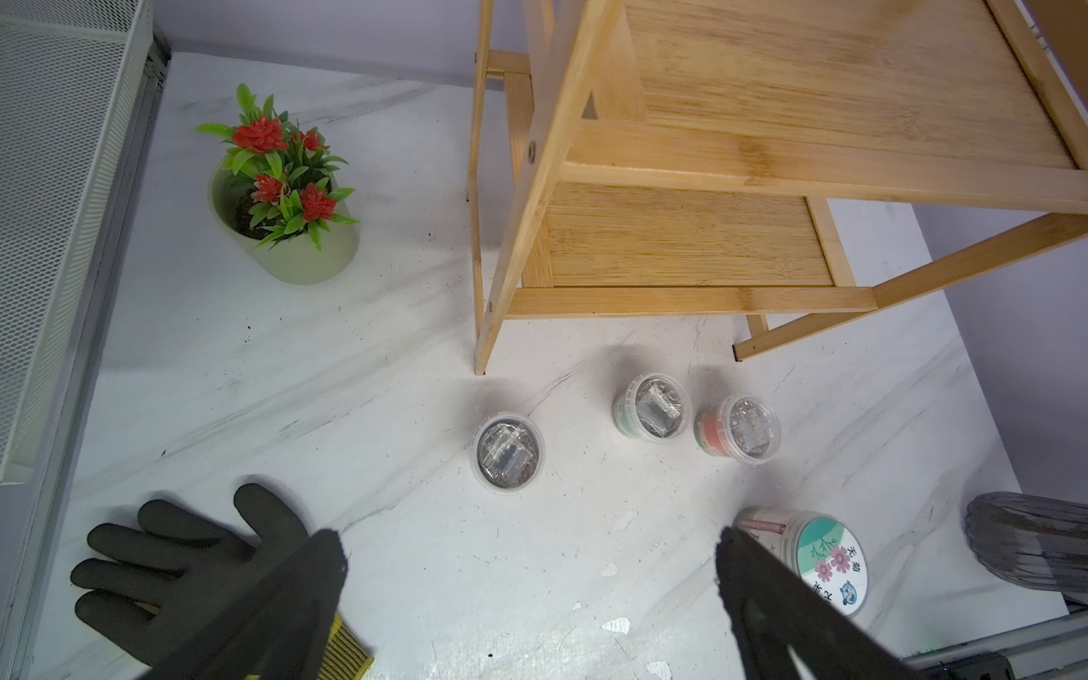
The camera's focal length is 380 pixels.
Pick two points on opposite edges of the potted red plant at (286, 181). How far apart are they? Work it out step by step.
True size ≈ 12.2 cm
Endpoints: (232, 236), (325, 143)
Size in the image = sqrt((325 - 232)^2 + (236 - 143)^2) = 132 px
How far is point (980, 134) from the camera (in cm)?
19.6
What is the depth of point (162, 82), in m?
0.447
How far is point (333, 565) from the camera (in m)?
0.089
